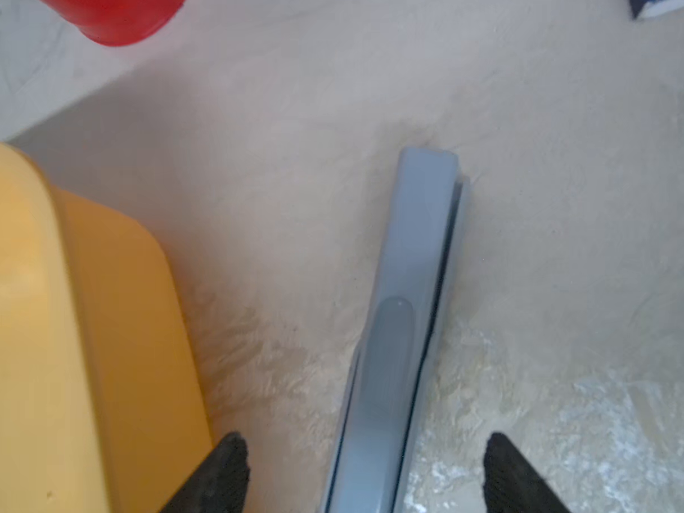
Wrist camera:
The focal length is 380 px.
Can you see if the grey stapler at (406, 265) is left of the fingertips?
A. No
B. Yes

A

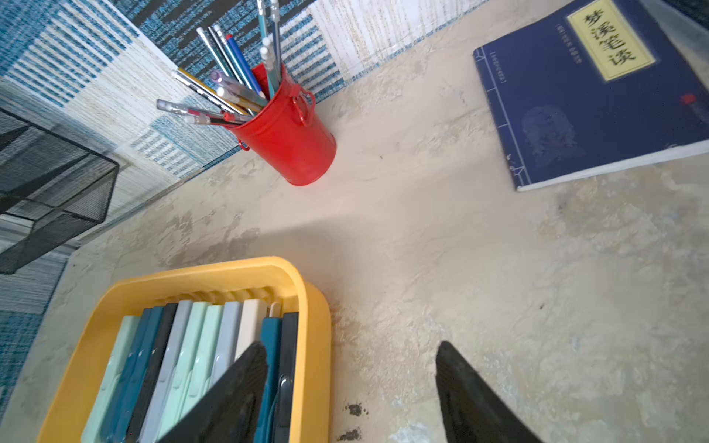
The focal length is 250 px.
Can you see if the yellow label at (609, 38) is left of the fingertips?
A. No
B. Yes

A

